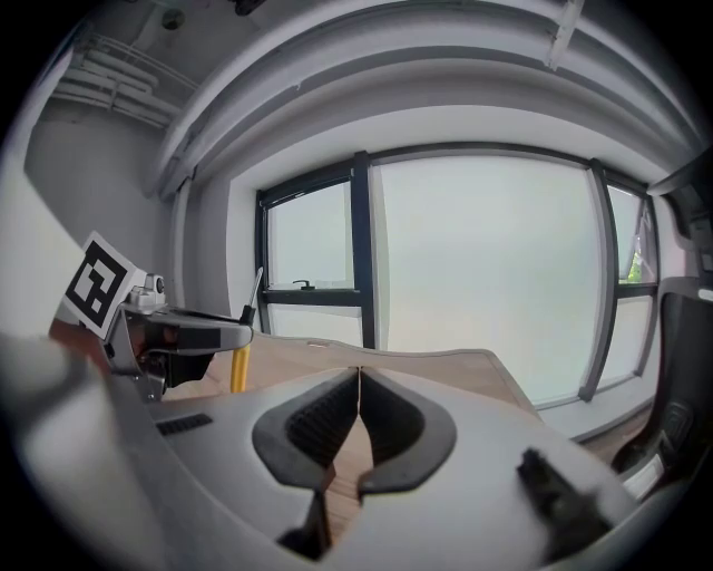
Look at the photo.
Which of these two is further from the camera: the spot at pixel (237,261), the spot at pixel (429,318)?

That would be the spot at pixel (237,261).

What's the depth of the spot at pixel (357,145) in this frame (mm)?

Close to 830 mm.

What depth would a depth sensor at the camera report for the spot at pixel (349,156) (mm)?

Its depth is about 937 mm.

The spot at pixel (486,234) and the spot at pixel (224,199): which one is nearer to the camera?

The spot at pixel (486,234) is in front.

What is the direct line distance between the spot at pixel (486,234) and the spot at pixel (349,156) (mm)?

I'd say 961 mm.

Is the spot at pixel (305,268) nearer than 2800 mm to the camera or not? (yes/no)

Yes.

